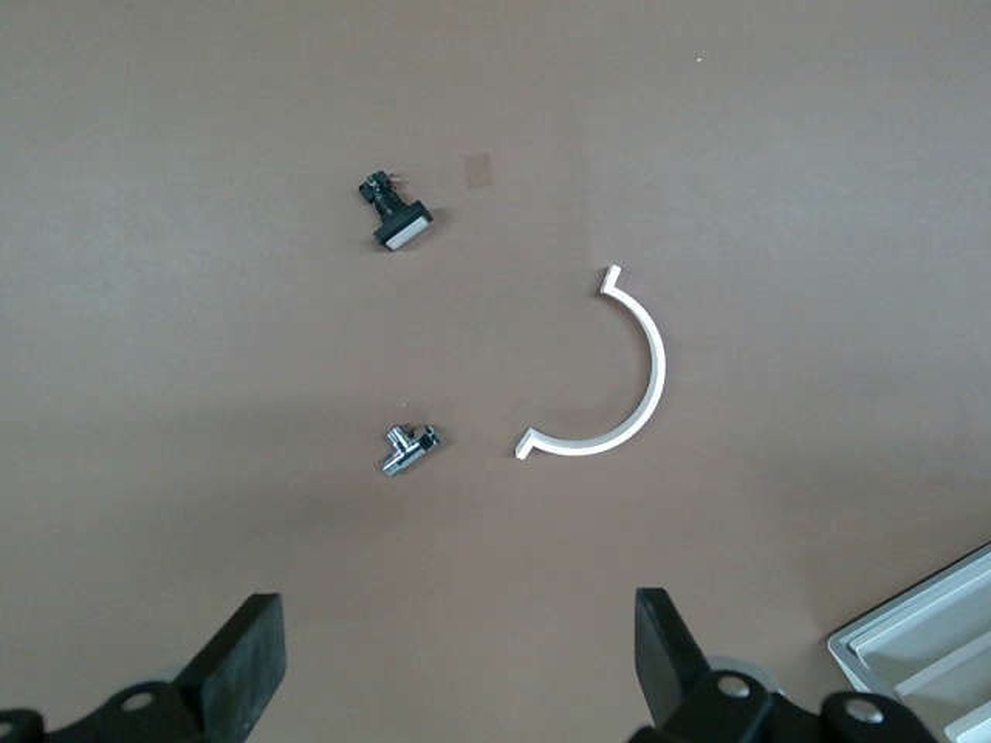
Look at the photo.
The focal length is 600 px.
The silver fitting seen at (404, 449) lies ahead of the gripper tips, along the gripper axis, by 38.6 cm.
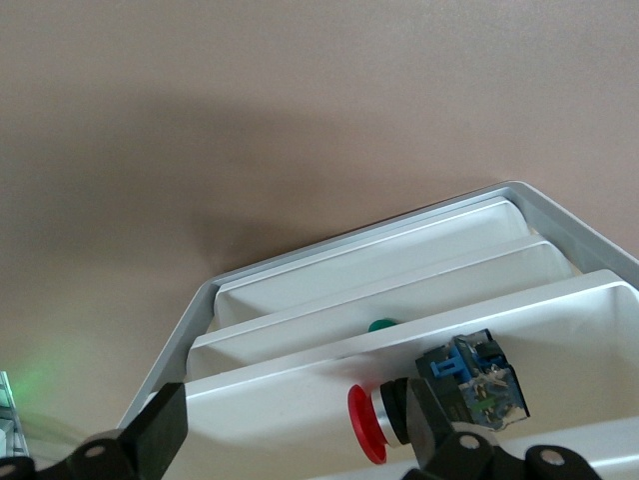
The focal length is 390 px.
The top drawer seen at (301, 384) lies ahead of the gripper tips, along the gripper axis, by 3.2 cm.
